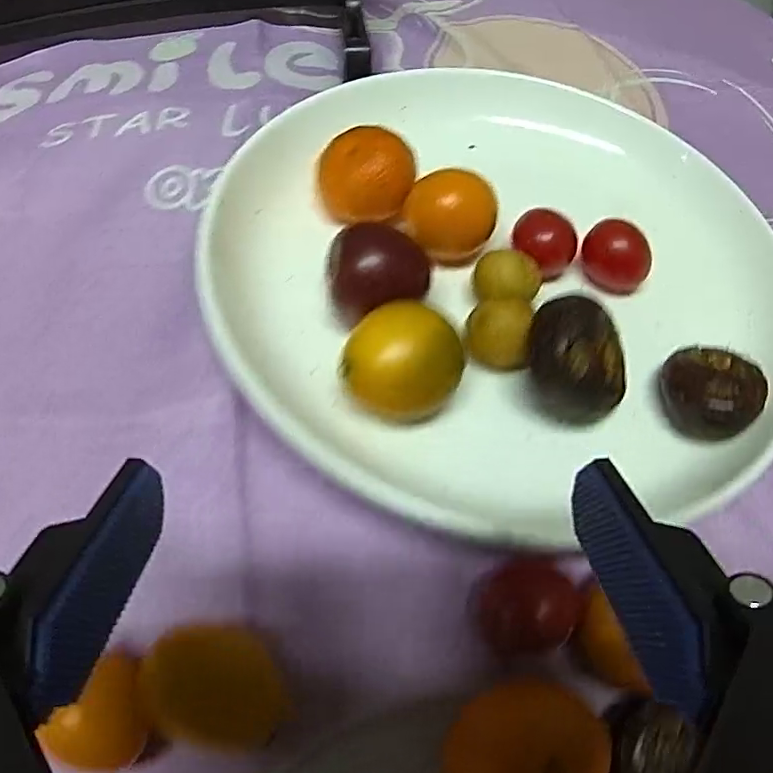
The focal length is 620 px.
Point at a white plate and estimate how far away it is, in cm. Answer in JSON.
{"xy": [697, 186], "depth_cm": 27.6}
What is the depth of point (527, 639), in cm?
14.7
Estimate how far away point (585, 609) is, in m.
0.151
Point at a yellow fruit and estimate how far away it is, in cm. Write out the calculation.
Position in the image: (402, 360)
Edges: (371, 415), (434, 308)
Span in pixels = √((434 − 371)² + (415 − 308)²) = 124 px
Actual span ≈ 3.9 cm
Distance from the camera = focal length × actual span ÷ span in pixels = 620 × 3.9 ÷ 124 = 19.5 cm
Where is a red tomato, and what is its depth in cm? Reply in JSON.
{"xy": [527, 605], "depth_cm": 14.9}
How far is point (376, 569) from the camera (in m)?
0.178
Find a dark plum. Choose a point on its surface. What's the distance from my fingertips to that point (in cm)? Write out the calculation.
Where the fingertips would meet: at (363, 460), depth ≈ 13.1 cm
Dark plum: at (377, 269), depth ≈ 21.0 cm
Forward = object depth − fingertip depth = 21.0 − 13.1 = 7.9 cm
Right of the fingertips ≈ 0.5 cm
Down from the fingertips ≈ -4.5 cm
Distance = √(forward² + right² + down²) = √(7.9² + 0.5² + (-4.5)²) = 9.1 cm
